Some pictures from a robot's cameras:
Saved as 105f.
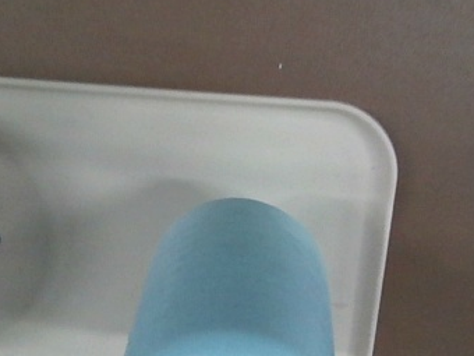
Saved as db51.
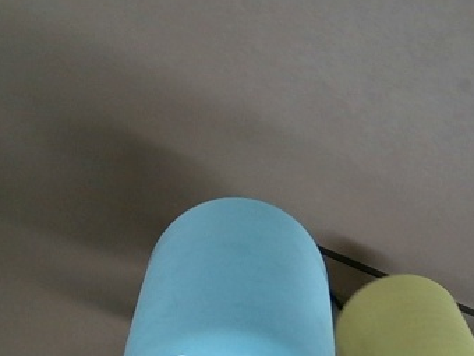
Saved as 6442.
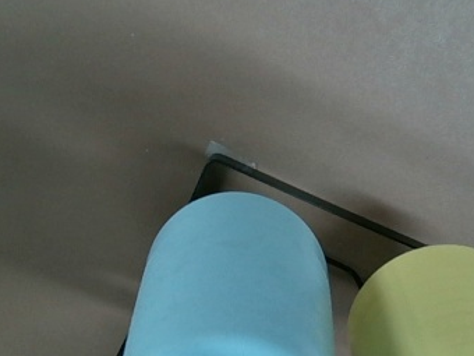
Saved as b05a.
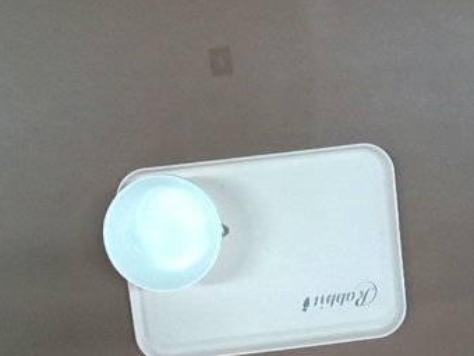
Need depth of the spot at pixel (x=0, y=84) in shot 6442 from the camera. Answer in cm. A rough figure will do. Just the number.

28

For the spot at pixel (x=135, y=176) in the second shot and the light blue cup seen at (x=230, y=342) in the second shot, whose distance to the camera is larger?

spot at pixel (x=135, y=176) in the second shot

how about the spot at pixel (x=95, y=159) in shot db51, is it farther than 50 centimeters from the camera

No

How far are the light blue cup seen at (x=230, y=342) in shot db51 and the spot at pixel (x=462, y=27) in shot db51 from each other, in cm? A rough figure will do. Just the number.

31

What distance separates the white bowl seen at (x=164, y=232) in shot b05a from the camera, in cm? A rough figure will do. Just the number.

59

